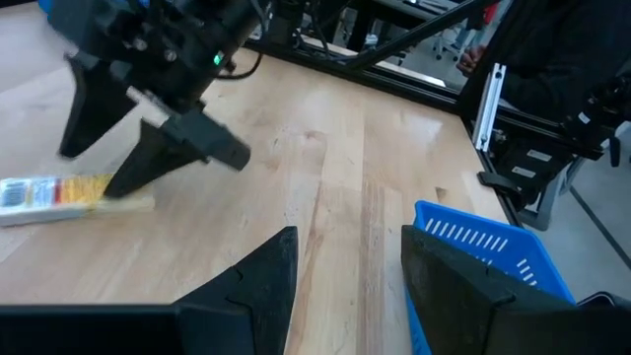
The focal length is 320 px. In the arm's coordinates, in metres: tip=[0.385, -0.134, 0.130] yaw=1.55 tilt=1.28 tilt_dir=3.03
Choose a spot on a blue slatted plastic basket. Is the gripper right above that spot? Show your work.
Blue slatted plastic basket: pixel (503, 245)
Going straight down, the gripper lands: below the picture
Offset right in the picture: about 0.181 m
Offset up in the picture: about 0.109 m
Picture right, in the arm's axes = (cos(yaw), sin(yaw)) = (cos(1.55), sin(1.55)) = (0.021, 1.000)
Picture up, in the arm's axes = (-sin(yaw), cos(yaw)) = (-1.000, 0.021)
Move = offset right * picture right + offset up * picture up = 0.181 * (0.021, 1.000) + 0.109 * (-1.000, 0.021) = (-0.105, 0.183) m
Target = tip + move = (0.385, -0.134) + (-0.105, 0.183) = (0.280, 0.049) m
Length of the move = sqrt((-0.105)^2 + 0.183^2) = 0.211 m
Lined up (within 0.02 m)? 0.211 >= 0.02, so no
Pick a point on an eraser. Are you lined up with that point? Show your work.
Eraser: pixel (40, 198)
Going straight down, the gripper lands: below the picture
Offset right in the picture: about -0.176 m
Offset up in the picture: about 0.090 m
Picture right, in the arm's axes = (cos(yaw), sin(yaw)) = (cos(1.55), sin(1.55)) = (0.021, 1.000)
Picture up, in the arm's axes = (-sin(yaw), cos(yaw)) = (-1.000, 0.021)
Move = offset right * picture right + offset up * picture up = -0.176 * (0.021, 1.000) + 0.090 * (-1.000, 0.021) = (-0.094, -0.174) m
Target = tip + move = (0.385, -0.134) + (-0.094, -0.174) = (0.291, -0.308) m
Length of the move = sqrt((-0.094)^2 + (-0.174)^2) = 0.198 m
Lined up (within 0.02 m)? 0.198 >= 0.02, so no
